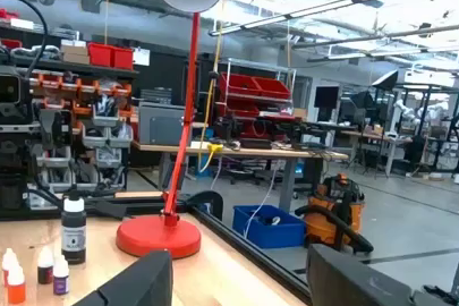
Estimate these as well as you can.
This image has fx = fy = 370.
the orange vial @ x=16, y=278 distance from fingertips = 0.396 m
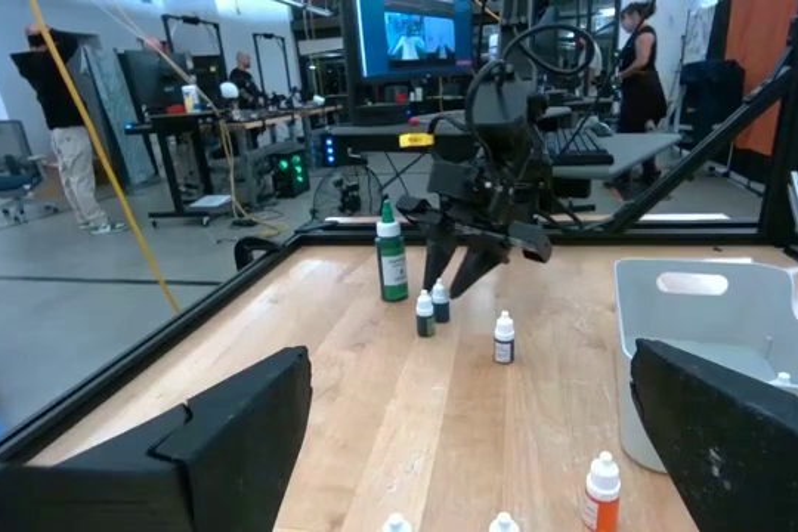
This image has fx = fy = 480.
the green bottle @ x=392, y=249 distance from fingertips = 0.449 m
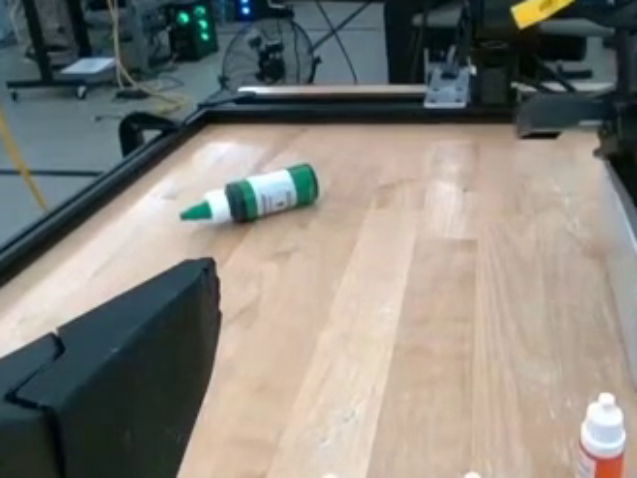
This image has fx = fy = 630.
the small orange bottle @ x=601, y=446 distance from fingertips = 0.202 m
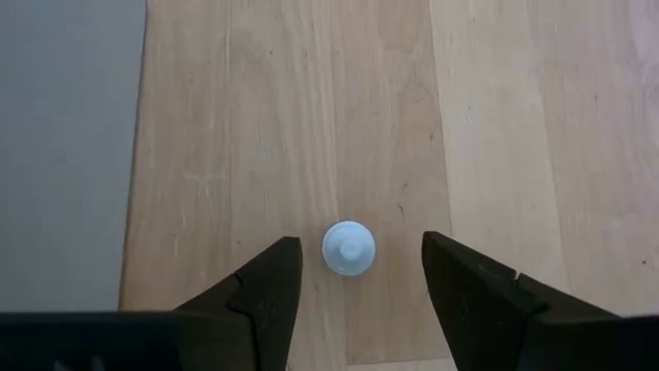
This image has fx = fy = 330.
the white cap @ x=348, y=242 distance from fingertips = 0.011 m
